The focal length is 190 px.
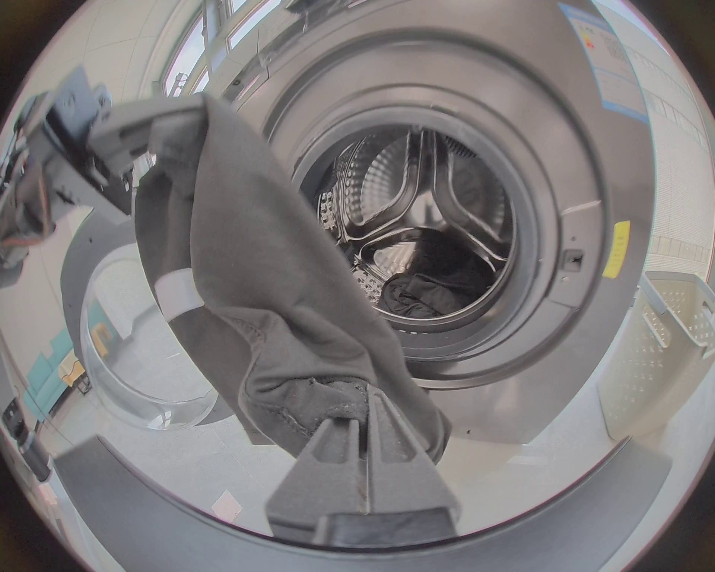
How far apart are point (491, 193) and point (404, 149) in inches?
8.60

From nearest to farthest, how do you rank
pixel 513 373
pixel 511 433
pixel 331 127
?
pixel 331 127, pixel 513 373, pixel 511 433

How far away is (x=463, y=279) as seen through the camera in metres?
0.380

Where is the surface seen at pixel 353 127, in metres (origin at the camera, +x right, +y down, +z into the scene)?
(-0.004, -0.151, 0.153)

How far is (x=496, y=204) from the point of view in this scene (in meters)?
0.357

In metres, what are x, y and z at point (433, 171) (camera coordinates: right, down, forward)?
(0.167, -0.252, 0.373)

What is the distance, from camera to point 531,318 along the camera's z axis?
167mm

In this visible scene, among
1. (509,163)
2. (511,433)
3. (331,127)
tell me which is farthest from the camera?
(511,433)

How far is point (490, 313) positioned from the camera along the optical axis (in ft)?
0.707

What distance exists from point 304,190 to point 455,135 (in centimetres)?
18.3

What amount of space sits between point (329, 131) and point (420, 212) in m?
0.325

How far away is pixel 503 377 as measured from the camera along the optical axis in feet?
0.704

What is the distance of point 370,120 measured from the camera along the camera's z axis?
0.471ft

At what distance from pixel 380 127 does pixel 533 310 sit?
0.240 metres

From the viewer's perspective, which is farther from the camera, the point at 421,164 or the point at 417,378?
the point at 421,164

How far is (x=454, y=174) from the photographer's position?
0.360 metres

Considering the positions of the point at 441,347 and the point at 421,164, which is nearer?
the point at 441,347

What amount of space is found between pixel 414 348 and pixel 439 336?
43 mm

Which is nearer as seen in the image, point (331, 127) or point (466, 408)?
point (331, 127)

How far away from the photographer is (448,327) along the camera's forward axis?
0.290 meters

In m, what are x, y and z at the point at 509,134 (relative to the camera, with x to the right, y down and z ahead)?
(0.122, -0.121, 0.104)

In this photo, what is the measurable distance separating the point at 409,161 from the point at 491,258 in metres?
0.303

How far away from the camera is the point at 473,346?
0.723 feet
